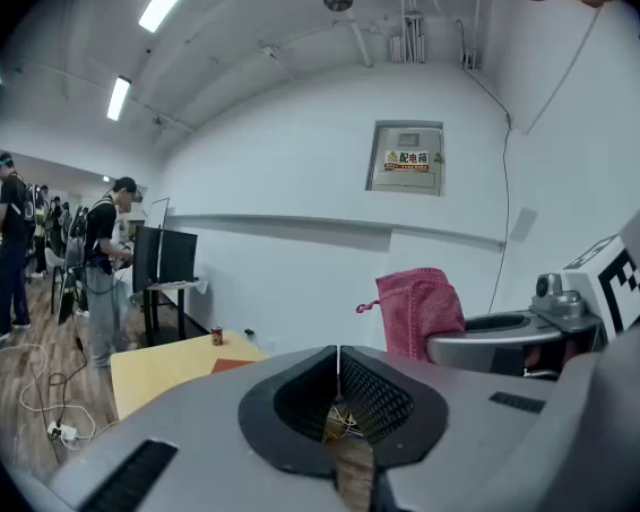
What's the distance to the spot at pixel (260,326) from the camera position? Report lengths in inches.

Looks like 59.0 inches.

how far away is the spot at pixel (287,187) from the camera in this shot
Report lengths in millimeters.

Estimated at 1314 millimeters.

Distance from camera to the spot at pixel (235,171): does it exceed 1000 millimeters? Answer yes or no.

Yes.

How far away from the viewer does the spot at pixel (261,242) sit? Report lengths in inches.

About 62.5 inches.

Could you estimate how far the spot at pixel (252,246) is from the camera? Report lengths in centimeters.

Estimated at 163.5 centimeters.

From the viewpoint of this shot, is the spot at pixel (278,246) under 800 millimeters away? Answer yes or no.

No.

